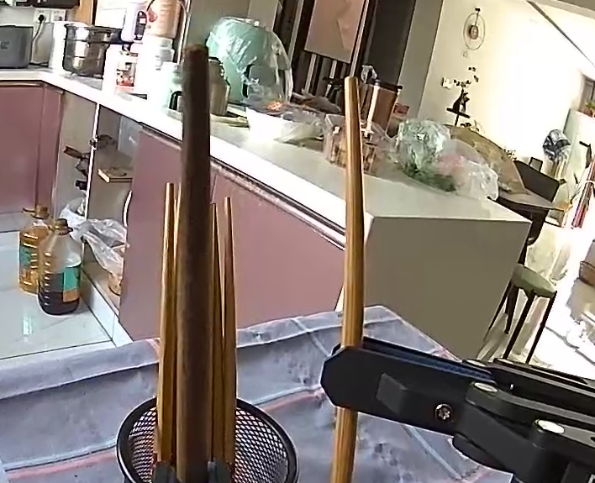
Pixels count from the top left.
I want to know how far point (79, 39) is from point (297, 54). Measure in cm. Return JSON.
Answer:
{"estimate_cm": 198.9}
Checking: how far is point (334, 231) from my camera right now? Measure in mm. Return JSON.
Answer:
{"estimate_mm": 795}
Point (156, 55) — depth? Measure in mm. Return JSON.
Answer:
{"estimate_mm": 1633}
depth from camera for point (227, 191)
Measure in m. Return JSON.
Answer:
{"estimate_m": 1.003}
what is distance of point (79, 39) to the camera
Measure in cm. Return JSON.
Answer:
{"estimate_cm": 180.3}
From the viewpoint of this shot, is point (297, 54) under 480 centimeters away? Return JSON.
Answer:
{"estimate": true}
